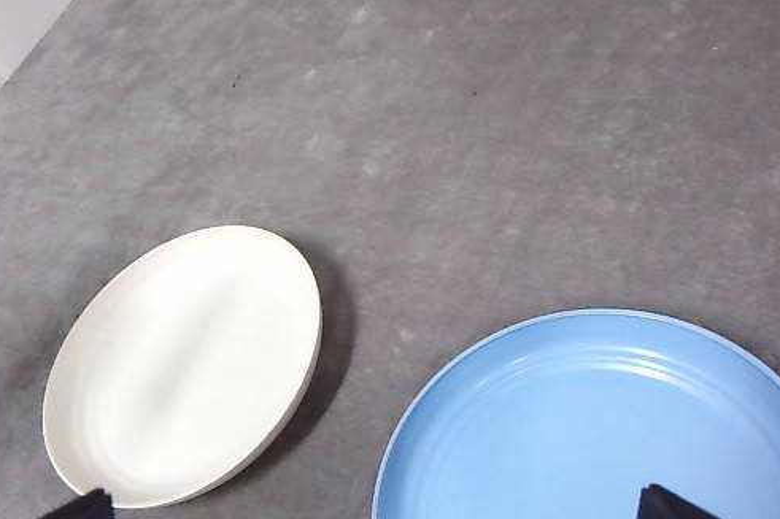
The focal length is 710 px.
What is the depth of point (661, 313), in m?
0.373
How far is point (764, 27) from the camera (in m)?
0.440
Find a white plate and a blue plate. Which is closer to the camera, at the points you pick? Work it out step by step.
White plate: at (183, 369), depth ~ 46.3 cm
Blue plate: at (523, 456), depth ~ 35.5 cm
Compare the depths: 35.5 < 46.3
Closer: blue plate
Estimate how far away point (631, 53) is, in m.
0.470
